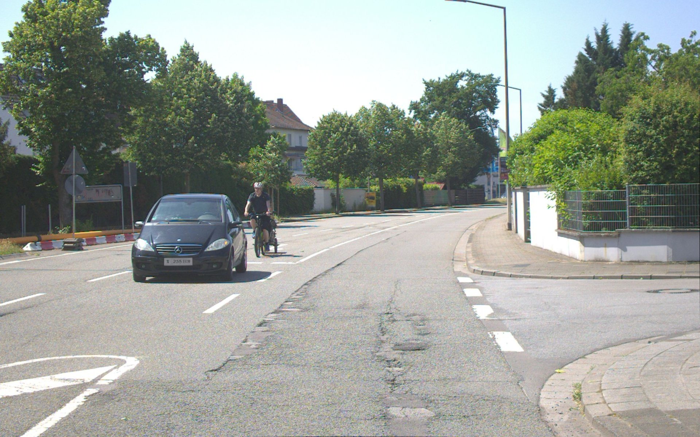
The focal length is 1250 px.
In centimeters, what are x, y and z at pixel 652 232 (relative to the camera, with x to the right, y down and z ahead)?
(583, 35, 2395)

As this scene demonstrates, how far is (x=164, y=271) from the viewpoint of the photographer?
2188 centimetres

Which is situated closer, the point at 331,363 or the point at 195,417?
the point at 195,417

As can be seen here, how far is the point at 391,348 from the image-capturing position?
1257cm

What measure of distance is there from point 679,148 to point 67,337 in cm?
1413

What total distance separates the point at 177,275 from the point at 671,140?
9712 millimetres

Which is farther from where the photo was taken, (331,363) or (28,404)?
(331,363)

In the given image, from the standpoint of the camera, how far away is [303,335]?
44.5ft

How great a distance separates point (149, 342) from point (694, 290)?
28.3ft

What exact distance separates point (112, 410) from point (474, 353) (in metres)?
4.25

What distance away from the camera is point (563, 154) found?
28.2 metres

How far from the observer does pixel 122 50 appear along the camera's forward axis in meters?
53.3

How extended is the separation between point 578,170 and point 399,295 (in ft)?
32.7

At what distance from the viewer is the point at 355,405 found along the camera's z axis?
30.4 ft

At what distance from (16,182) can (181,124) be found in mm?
11158

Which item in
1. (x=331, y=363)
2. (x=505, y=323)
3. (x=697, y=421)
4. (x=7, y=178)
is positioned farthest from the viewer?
(x=7, y=178)

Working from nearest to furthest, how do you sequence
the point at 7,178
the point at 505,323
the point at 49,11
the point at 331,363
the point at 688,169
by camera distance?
the point at 331,363, the point at 505,323, the point at 688,169, the point at 49,11, the point at 7,178

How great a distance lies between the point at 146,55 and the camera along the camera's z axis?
174 ft

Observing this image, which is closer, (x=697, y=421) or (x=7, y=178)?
(x=697, y=421)

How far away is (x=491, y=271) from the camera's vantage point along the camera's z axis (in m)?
24.5

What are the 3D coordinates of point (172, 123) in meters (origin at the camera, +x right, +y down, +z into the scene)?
(-8.74, -4.47, 62.18)

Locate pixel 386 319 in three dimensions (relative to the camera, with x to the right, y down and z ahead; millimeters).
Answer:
(469, 1278, 15264)

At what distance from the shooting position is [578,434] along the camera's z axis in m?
8.32
